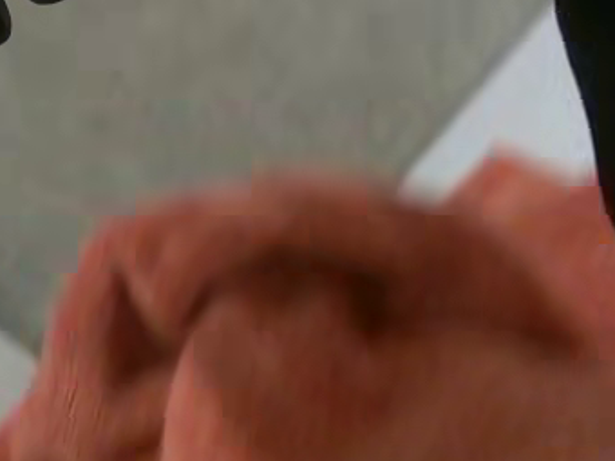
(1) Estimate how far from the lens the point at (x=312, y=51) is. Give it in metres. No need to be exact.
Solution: About 0.54 m
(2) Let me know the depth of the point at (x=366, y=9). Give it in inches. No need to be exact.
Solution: About 21 in
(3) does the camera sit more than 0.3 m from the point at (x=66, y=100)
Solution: Yep
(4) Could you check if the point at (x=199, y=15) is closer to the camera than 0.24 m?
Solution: Nope
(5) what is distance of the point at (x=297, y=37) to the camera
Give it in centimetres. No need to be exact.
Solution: About 53 cm
